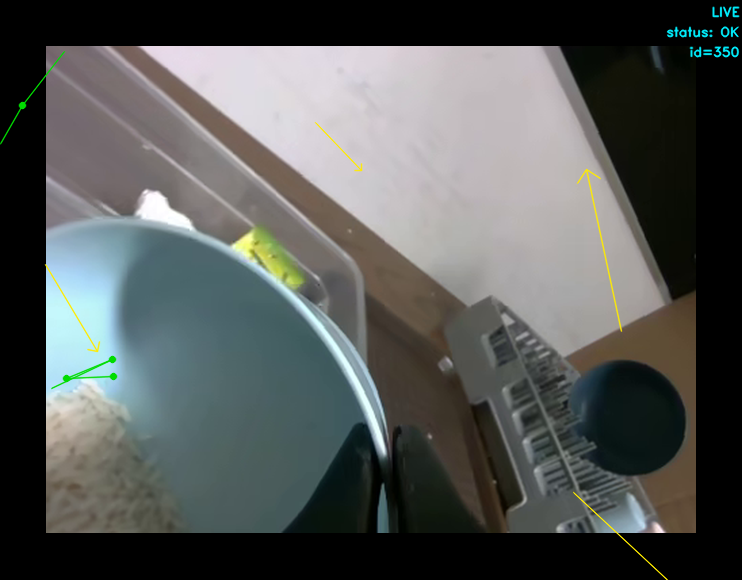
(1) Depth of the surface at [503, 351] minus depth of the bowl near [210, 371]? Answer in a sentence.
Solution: The range offset of the surface at [503, 351] beyond the bowl near [210, 371] is 535 mm.
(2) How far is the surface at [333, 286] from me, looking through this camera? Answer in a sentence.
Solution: Measured from the camera, the surface at [333, 286] is 370 mm away.
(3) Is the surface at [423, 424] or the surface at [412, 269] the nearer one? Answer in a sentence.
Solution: Out of the surface at [423, 424] and the surface at [412, 269], closest to the camera is the surface at [423, 424].
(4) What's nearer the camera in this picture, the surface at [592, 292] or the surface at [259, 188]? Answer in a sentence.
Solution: Checking the surface at [592, 292] against the surface at [259, 188], the one with less depth is the surface at [259, 188].
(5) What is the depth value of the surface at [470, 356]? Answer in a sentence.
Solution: The surface at [470, 356] appears at a camera distance of 698 mm.
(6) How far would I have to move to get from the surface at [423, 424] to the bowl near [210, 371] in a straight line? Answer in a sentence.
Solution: The surface at [423, 424] and the bowl near [210, 371] are 419 mm apart.
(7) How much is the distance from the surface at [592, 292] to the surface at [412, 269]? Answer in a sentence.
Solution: A straight line from the surface at [592, 292] to the surface at [412, 269] would be 484 mm long.
